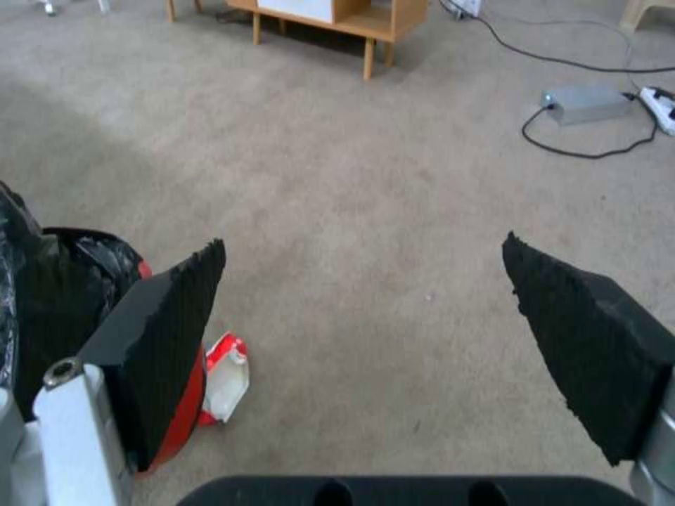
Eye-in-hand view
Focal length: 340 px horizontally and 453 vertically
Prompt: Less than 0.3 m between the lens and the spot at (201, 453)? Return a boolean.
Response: false

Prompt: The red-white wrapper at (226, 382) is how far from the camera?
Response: Approximately 62.4 cm.

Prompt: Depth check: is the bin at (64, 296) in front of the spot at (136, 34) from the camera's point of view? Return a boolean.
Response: true

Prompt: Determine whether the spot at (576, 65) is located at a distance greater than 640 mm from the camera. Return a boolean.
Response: true

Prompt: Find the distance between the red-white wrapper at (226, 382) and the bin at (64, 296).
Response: It's about 35.9 cm.

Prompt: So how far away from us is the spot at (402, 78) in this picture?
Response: Its depth is about 148.8 cm.

